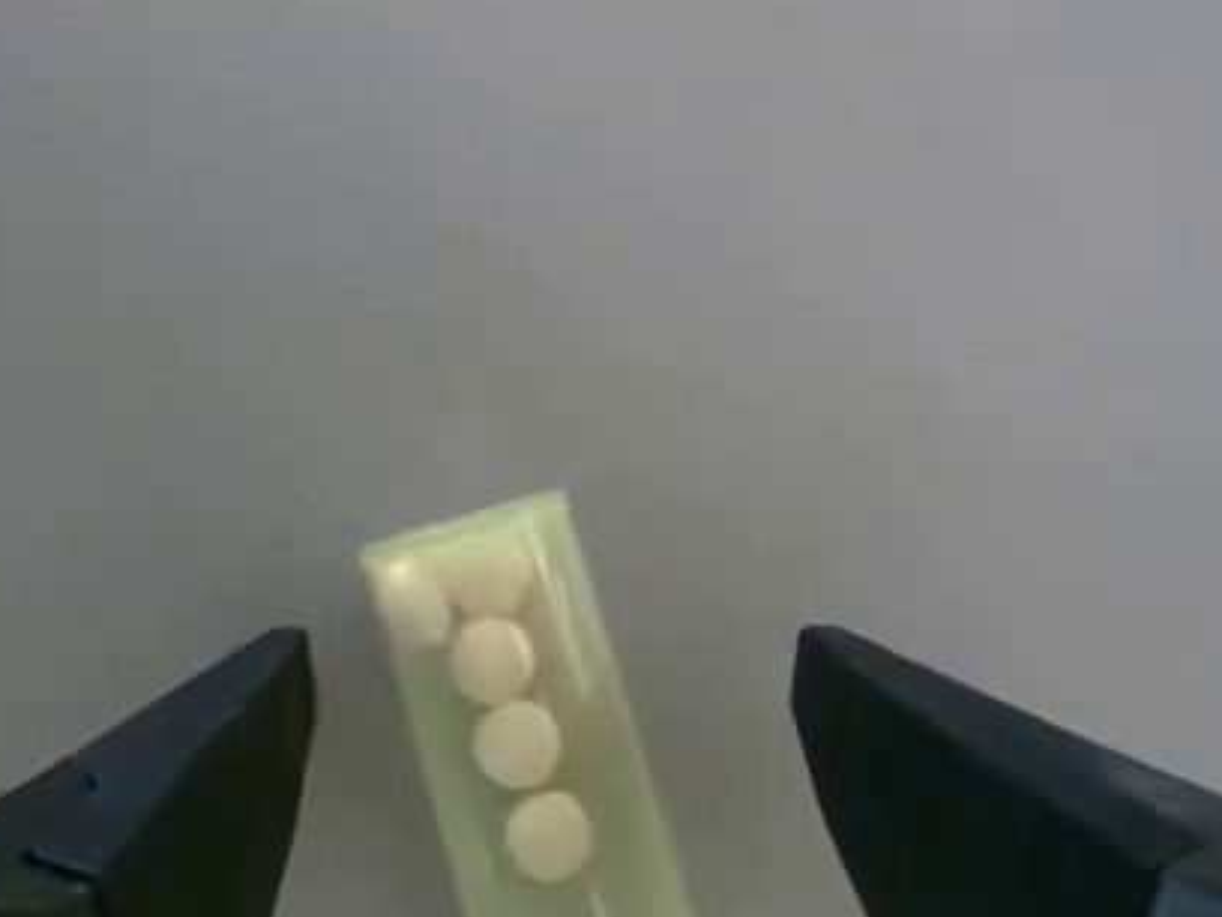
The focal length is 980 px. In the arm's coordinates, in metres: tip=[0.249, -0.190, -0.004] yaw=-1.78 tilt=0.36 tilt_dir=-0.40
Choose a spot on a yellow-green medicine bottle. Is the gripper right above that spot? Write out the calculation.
Yellow-green medicine bottle: pixel (516, 789)
Where the gripper would land: (569, 676)
Offset right in the image ≈ -0.007 m
Offset up in the image ≈ -0.013 m
Image right, in the arm's axes = (cos(yaw), sin(yaw)) = (cos(-1.78), sin(-1.78)) = (-0.208, -0.978)
Image up, in the arm's axes = (-sin(yaw), cos(yaw)) = (0.978, -0.208)
Move = offset right · image right + offset up · image up = -0.007 · (-0.208, -0.978) + (-0.013) · (0.978, -0.208) = (-0.011, 0.010) m
Target = tip + move = (0.249, -0.190) + (-0.011, 0.010) = (0.238, -0.180) m
Distance to move = √((-0.011)² + 0.010²) = 0.015 m
Lined up (within 0.02 m)? 0.015 < 0.02, so yes
